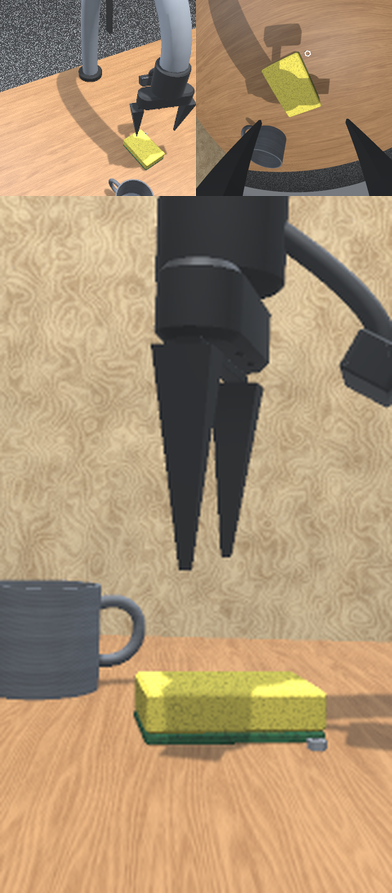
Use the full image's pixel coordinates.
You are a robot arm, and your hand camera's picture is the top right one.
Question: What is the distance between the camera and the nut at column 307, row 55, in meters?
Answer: approximately 0.175 m

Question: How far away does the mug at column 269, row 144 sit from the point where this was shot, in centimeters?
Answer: approximately 22.0 cm

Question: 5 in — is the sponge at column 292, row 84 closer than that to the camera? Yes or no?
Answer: no

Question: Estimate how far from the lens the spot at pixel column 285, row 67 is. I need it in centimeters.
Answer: approximately 16.6 cm

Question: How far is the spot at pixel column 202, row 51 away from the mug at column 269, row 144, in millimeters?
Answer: approximately 279 mm

